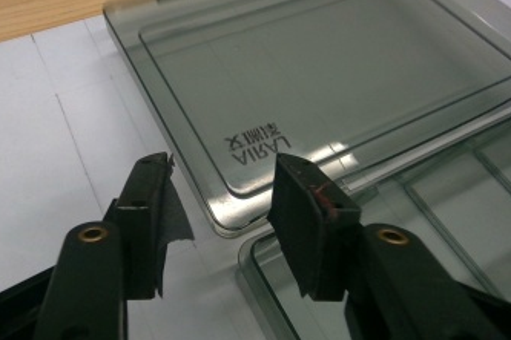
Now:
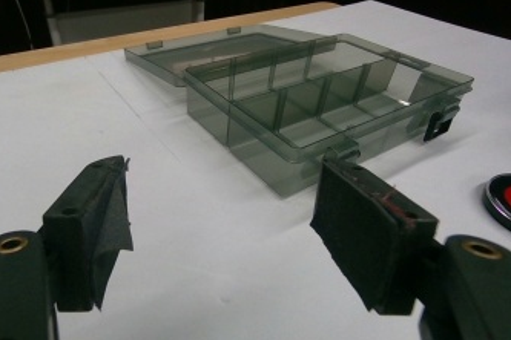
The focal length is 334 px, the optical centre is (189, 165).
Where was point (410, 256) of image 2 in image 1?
on the gripper
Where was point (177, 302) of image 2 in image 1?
out of view
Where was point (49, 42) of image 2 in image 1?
out of view
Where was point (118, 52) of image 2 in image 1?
[98, 25]
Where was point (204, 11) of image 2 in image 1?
out of view
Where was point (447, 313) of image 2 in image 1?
on the gripper
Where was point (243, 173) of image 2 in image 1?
out of view
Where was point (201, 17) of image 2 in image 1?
out of view
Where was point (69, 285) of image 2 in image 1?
on the gripper
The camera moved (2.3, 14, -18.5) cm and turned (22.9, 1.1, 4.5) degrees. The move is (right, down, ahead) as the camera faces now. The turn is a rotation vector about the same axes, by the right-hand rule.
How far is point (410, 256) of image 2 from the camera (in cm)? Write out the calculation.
Match in image 1: it moves with the camera, so can't triangulate
Depth ≈ 6.8 cm
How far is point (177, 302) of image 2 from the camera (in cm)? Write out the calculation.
Match in image 1: out of view, so can't triangulate
Depth ≈ 16.2 cm
